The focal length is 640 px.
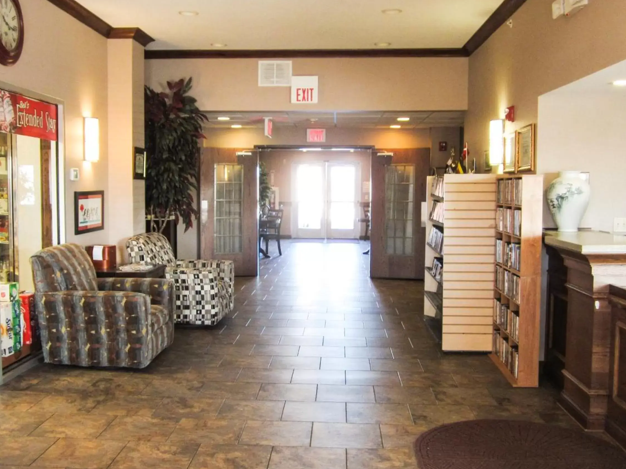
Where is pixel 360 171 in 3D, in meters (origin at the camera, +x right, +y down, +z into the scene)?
(1.22, -1.60, 16.27)

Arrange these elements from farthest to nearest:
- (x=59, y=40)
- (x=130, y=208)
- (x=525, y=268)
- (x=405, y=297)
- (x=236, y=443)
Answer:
(x=405, y=297) → (x=130, y=208) → (x=59, y=40) → (x=525, y=268) → (x=236, y=443)

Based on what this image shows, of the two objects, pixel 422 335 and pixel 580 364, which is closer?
pixel 580 364

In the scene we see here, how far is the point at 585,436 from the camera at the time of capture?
3.76 meters

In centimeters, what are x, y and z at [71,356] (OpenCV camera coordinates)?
(-188, 95, 490)

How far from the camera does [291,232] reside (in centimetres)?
1648

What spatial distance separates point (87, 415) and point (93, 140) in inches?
117

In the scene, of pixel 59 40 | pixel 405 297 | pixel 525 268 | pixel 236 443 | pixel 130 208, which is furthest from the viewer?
pixel 405 297

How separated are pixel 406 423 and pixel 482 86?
4.35 meters

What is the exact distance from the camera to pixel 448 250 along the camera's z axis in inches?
214

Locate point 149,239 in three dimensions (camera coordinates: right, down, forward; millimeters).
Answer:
(-1700, 53, 6574)

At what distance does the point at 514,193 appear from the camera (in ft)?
15.7

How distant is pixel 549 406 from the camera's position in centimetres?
426

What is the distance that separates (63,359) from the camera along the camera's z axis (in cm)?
490

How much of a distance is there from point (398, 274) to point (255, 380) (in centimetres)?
555

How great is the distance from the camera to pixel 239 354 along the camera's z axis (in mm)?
5473

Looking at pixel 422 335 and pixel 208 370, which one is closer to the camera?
pixel 208 370

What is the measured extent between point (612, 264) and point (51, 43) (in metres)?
4.65

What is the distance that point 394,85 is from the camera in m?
7.73

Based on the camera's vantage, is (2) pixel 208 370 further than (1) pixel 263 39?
No

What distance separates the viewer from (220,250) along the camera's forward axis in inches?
405

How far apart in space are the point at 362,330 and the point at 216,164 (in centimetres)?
477

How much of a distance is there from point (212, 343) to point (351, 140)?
7.25 m
